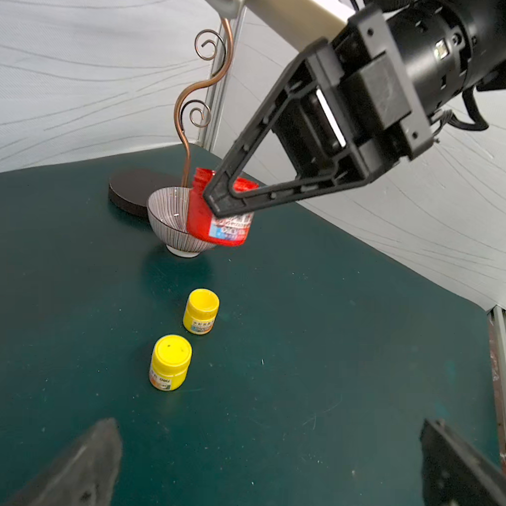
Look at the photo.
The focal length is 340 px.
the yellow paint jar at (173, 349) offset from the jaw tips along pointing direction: 17 cm.
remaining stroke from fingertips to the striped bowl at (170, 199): 38 cm.
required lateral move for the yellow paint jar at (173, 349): Left.
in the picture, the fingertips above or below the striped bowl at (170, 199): Below.
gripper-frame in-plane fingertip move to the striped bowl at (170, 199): 14 cm left, then 6 cm down.
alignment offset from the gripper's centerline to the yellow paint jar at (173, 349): 9 cm left, then 12 cm down.
